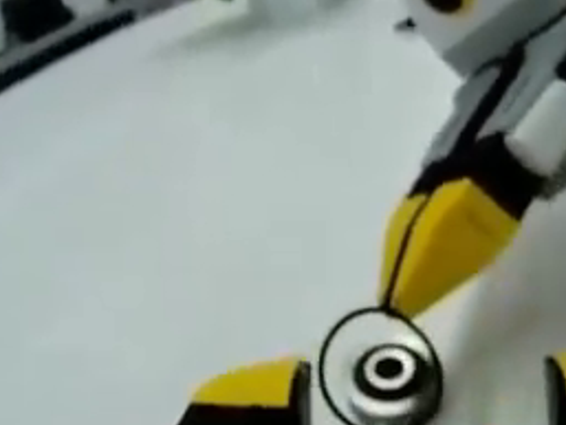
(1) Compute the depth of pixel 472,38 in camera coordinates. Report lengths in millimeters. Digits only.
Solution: 190
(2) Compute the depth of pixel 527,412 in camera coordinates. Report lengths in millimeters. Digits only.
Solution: 163
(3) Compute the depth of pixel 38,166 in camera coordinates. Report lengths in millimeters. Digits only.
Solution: 509
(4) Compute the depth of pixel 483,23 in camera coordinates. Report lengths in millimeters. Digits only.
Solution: 179
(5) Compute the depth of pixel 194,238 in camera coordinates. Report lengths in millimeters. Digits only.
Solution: 324
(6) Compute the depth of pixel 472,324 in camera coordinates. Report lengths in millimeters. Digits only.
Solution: 209
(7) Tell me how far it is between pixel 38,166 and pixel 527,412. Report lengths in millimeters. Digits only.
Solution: 539
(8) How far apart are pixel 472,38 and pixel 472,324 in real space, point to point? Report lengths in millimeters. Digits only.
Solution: 137
